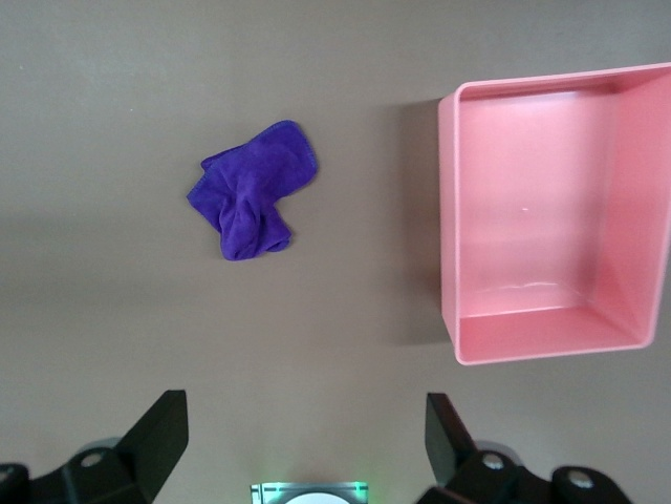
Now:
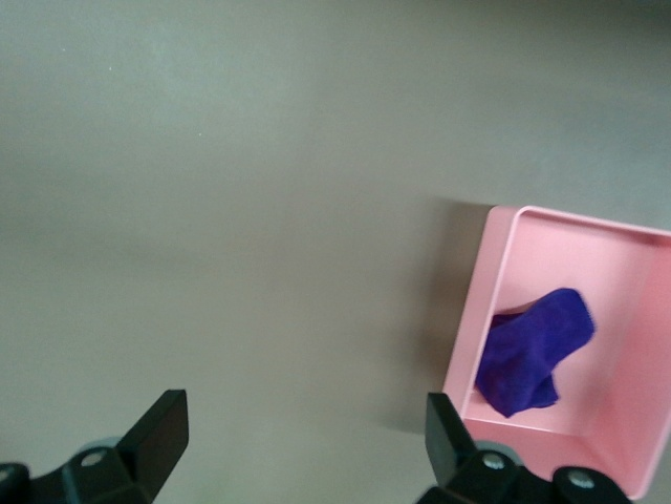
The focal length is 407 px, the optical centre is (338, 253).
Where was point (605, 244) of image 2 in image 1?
[566, 106]
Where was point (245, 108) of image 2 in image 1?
[166, 70]
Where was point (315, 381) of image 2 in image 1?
[317, 320]
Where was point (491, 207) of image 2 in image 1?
[439, 100]
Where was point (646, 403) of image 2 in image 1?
[639, 253]
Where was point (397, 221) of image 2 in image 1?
[350, 141]
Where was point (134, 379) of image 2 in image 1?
[151, 363]
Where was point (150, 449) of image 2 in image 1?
on the gripper
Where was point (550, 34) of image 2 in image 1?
out of view
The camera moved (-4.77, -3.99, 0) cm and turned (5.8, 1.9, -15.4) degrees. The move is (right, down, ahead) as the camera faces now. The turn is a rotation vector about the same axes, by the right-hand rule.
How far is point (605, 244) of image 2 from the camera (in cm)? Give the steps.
Same point in image 1: (566, 106)
Lens distortion: small
Without the rotation = (566, 106) rotated by (-5.8, -1.9, 15.4) degrees = (568, 213)
Parallax in x = 568 - 605 = -37 px
Pixels from centre = 568 - 338 = 230 px
Depth = (focal length · move right - pixels from centre · move ahead) / parallax = (407 · (-4.77) - 230 · 0) / (-37) = (-1941.39 - 0) / (-37) = -1941.39 / (-37) = 52.5 cm
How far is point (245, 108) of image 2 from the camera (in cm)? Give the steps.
Same point in image 1: (166, 70)
Lens distortion: small
Without the rotation = (166, 70) rotated by (-5.8, -1.9, 15.4) degrees = (206, 76)
Parallax in x = 206 - 245 = -39 px
Pixels from centre = 206 - 338 = -132 px
Depth = (focal length · move right - pixels from centre · move ahead) / parallax = (407 · (-4.77) - (-132) · 0) / (-39) = (-1941.39 - 0) / (-39) = -1941.39 / (-39) = 49.8 cm
